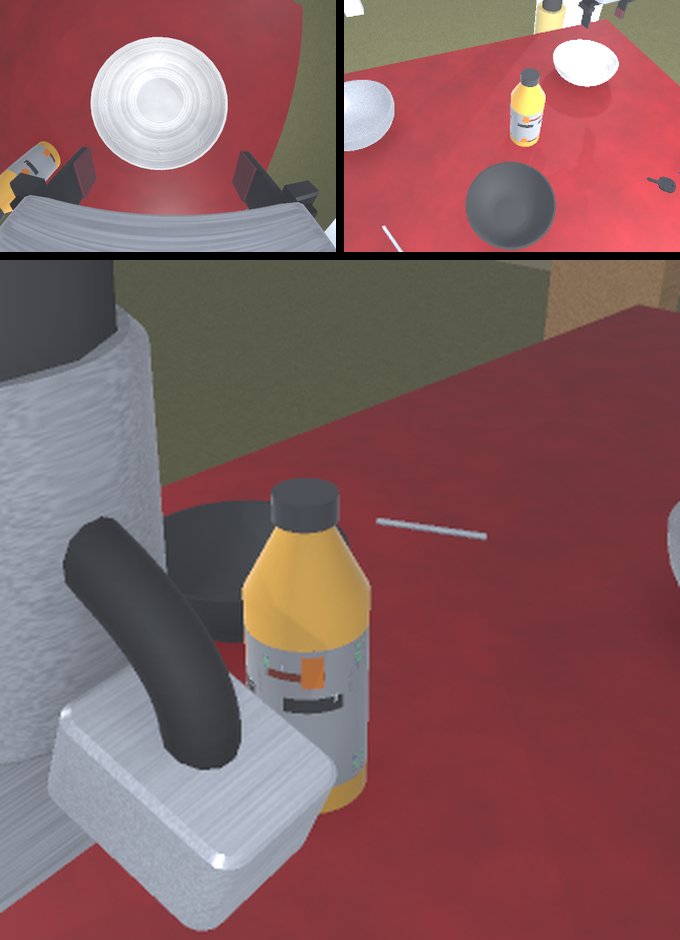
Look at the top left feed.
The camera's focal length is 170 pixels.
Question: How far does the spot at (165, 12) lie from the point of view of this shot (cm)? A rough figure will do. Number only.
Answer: 17

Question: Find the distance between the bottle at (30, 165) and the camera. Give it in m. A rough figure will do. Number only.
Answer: 0.18

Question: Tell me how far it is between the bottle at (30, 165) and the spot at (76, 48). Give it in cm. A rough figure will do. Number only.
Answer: 18

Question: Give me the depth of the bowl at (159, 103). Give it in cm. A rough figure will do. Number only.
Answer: 21

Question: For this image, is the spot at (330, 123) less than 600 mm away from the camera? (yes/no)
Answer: no

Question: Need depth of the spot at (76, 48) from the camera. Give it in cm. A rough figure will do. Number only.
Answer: 19

